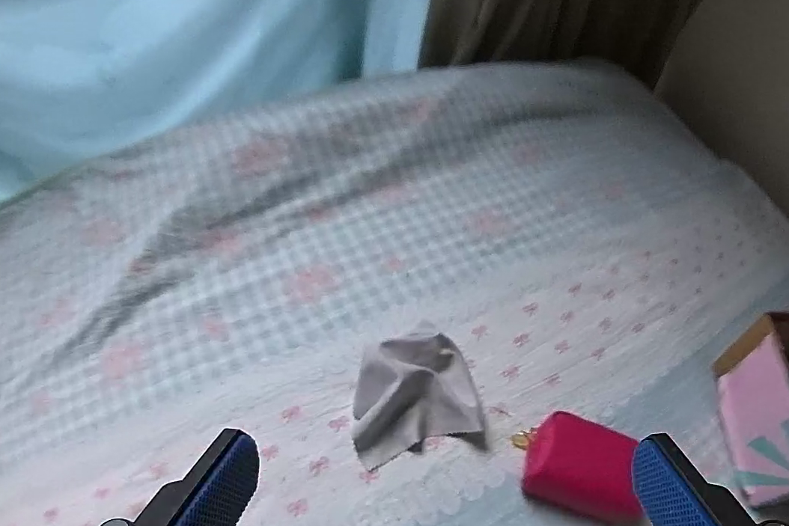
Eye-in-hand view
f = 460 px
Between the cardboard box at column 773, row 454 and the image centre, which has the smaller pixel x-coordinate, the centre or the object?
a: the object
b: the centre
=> b: the centre
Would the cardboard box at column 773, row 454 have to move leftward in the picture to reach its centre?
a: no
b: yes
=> b: yes
